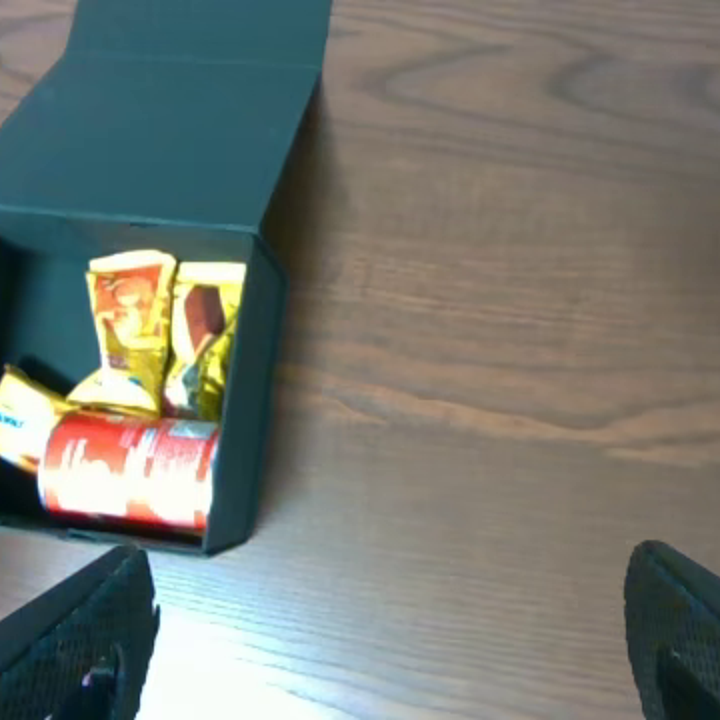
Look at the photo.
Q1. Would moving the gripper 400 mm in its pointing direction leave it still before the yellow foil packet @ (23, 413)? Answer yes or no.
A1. No.

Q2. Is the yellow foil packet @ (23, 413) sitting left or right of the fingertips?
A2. left

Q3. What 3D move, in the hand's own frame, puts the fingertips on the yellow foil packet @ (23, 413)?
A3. Left: 233 mm, then down: 135 mm, then forward: 291 mm.

